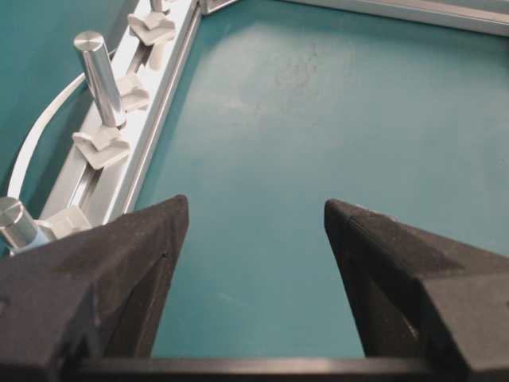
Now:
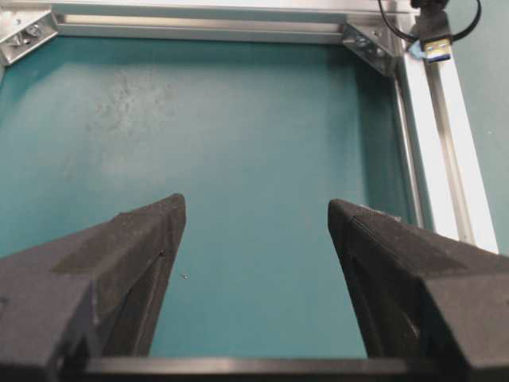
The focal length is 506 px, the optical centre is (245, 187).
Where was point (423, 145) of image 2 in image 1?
out of view
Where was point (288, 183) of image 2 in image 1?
[471, 165]
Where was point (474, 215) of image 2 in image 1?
out of view
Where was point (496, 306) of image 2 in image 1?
on the gripper
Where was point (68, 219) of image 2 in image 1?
[256, 162]
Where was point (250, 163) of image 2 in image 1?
[433, 140]
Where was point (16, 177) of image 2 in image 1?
[208, 116]
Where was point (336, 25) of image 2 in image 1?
out of view
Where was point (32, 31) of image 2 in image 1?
out of view
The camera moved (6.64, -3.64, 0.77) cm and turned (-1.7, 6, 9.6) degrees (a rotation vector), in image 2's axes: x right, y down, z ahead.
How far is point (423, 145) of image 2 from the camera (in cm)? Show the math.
In image 1: out of view, so can't triangulate
Depth by eye: about 26.3 cm
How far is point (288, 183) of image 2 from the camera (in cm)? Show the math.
In image 1: (471, 165)
Lens distortion: small
With the camera's turn undone = (471, 165) rotated by (1.7, -6, -9.6) degrees = (403, 119)
Shift in x = 403 - 288 = 115 px
Pixels from centre = 403 - 245 = 158 px
Depth = (focal length * move right - pixels from centre * move ahead) / shift = (506 * 6.64 - 158 * 0.77) / 115 = (3359.84 - 121.66) / 115 = 3238.18 / 115 = 28.2 cm
